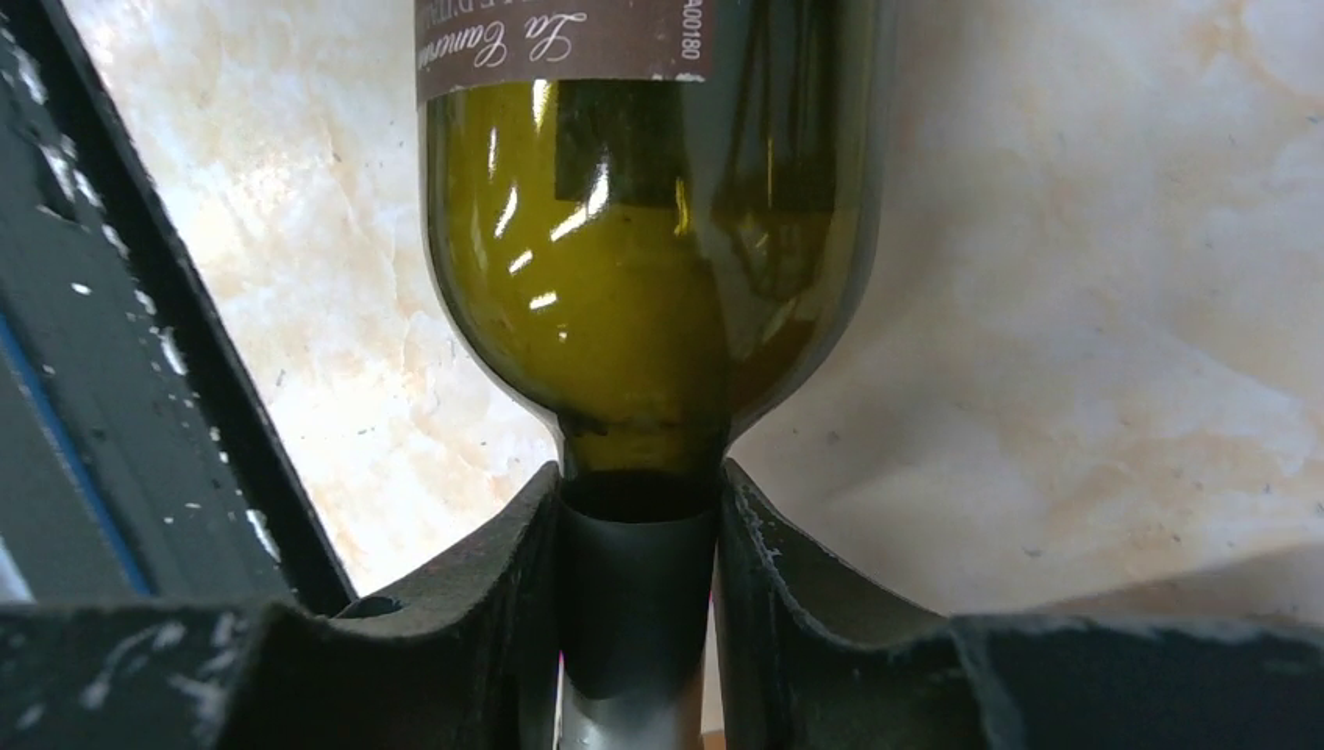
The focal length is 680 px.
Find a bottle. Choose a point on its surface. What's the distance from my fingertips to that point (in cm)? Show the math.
Where the fingertips would meet: at (644, 473), depth ~ 14.9 cm
Bottle: at (645, 147), depth ~ 8.6 cm
Forward = object depth - fingertip depth = 8.6 - 14.9 = -6.3 cm
Right of the fingertips ~ 0.2 cm
Down from the fingertips ~ -5.0 cm
Total distance = sqrt(forward**2 + right**2 + down**2) = sqrt((-6.3)**2 + 0.2**2 + (-5.0)**2) = 8.0 cm
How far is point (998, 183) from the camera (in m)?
0.137
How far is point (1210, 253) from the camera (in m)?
0.129
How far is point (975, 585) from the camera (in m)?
0.155
